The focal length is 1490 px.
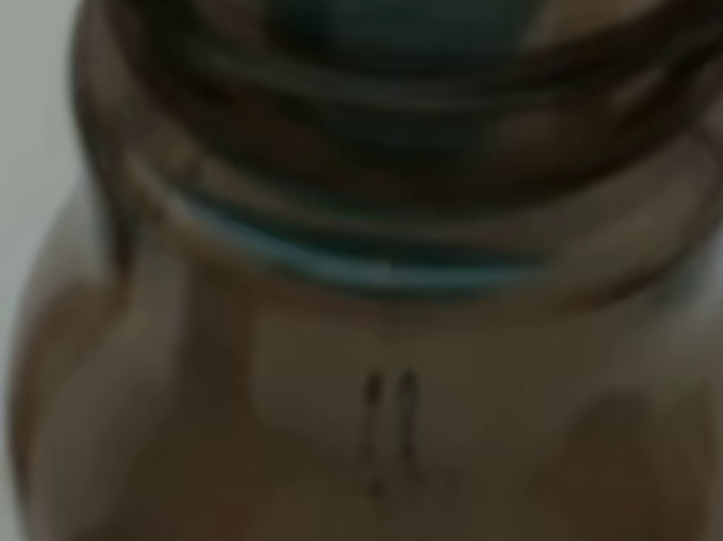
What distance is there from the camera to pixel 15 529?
0.983ft

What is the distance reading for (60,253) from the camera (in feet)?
1.082

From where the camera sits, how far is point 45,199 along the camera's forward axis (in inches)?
13.97

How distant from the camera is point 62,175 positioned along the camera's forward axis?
36.0 cm

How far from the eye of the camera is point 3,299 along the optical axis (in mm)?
336
